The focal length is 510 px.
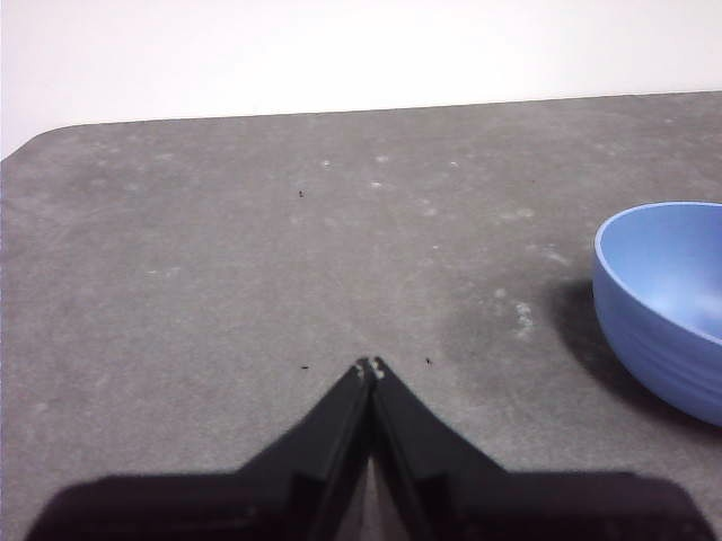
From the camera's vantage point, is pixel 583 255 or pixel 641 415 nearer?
pixel 641 415

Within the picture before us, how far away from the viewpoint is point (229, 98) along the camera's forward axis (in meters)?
0.726

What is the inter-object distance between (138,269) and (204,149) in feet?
0.890

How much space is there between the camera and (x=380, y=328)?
334mm

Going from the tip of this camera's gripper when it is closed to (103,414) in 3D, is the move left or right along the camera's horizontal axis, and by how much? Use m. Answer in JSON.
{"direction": "left", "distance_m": 0.143}

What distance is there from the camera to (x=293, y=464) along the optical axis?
0.081 metres

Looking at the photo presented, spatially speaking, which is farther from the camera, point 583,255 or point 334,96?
point 334,96

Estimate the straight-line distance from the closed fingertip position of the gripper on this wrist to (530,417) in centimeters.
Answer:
17.0

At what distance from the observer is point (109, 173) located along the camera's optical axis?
0.563 m

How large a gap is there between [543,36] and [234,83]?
0.444 meters

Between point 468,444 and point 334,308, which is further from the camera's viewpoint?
point 334,308

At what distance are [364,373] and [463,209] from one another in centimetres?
37.8

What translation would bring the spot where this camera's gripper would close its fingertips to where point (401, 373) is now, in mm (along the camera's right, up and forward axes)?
(18, -33, 166)

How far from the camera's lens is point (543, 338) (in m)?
0.324

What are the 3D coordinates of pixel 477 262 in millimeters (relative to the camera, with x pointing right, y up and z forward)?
(85, 7, 401)

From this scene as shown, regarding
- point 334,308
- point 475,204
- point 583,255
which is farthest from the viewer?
point 475,204

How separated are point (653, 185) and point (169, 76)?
61.2 centimetres

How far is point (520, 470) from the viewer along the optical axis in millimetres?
245

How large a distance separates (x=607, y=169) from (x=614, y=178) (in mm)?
25

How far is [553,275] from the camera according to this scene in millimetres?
383

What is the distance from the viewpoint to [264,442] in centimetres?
26.0

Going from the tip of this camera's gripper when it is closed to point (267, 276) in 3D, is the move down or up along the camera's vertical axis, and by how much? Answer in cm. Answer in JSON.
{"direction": "up", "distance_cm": 2.3}

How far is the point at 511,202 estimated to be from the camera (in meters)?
0.488

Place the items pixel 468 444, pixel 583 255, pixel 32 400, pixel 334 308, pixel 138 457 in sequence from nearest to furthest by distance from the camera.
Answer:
pixel 468 444 → pixel 138 457 → pixel 32 400 → pixel 334 308 → pixel 583 255

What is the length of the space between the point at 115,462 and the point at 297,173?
37.0 centimetres

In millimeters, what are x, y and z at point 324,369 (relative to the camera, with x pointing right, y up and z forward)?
(-27, -58, 303)

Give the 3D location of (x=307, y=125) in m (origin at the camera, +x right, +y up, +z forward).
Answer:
(-0.085, 0.200, 0.701)
